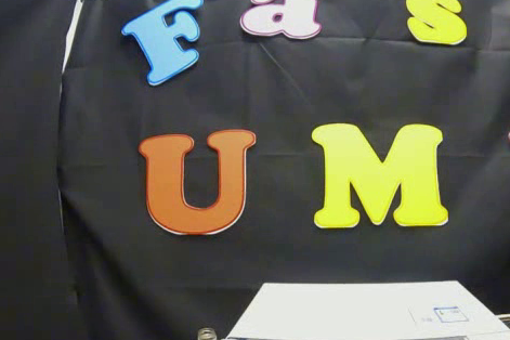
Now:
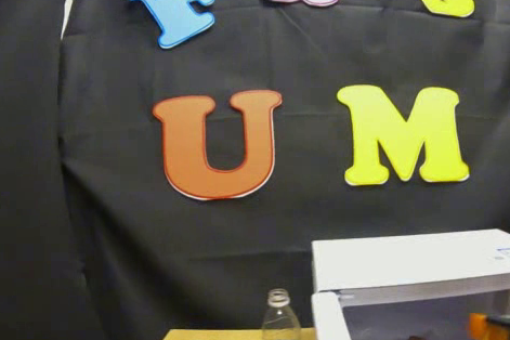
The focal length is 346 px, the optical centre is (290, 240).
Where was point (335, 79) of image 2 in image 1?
[311, 117]
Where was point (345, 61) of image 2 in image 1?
[324, 97]
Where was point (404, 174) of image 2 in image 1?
[376, 218]
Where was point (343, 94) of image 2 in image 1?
[318, 134]
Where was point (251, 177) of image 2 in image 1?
[223, 215]
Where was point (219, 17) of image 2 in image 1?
[203, 53]
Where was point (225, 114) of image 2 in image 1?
[202, 153]
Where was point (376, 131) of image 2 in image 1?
[349, 172]
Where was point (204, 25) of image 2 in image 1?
[188, 62]
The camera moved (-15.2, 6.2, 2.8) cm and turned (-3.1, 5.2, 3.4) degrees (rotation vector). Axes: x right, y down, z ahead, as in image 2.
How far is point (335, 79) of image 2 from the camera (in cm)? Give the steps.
Match in image 1: (311, 117)
Lens distortion: too large to triangulate
Depth ≈ 76.0 cm
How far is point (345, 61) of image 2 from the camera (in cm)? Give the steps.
Match in image 1: (324, 97)
Lens distortion: too large to triangulate
Depth ≈ 75.2 cm
